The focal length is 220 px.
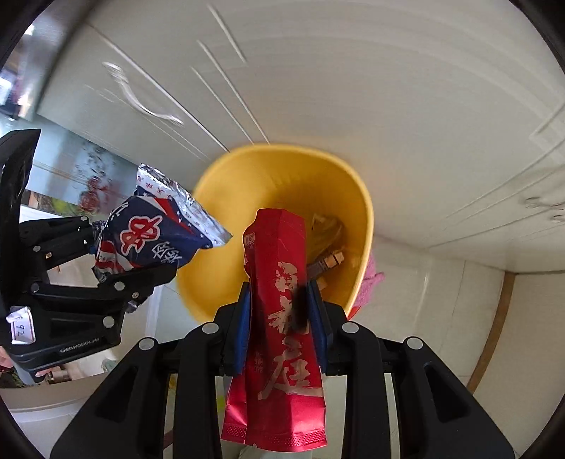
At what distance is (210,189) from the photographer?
27.3cm

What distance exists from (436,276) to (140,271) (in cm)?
73.7

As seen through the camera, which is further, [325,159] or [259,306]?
[325,159]

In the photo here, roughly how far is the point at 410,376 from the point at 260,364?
0.211 feet

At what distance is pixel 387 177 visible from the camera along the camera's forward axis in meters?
0.224

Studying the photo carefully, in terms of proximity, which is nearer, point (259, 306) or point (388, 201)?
point (259, 306)

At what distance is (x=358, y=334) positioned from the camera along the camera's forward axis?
7.0 cm

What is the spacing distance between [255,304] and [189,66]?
0.181m

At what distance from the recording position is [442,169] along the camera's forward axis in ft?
0.517

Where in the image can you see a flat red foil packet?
(279,318)

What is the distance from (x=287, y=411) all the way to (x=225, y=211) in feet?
0.950

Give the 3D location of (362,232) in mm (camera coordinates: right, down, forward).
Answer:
(80, 0, 205)

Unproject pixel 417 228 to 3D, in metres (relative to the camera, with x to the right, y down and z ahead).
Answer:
(0.270, -0.007, 0.372)

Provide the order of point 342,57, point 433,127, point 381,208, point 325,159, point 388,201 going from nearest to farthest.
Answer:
point 342,57 → point 433,127 → point 325,159 → point 388,201 → point 381,208

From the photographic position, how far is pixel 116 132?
0.296 m

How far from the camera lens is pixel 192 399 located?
0.137 ft

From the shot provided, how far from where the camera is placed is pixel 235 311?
0.089 meters

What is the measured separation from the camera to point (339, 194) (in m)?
0.267
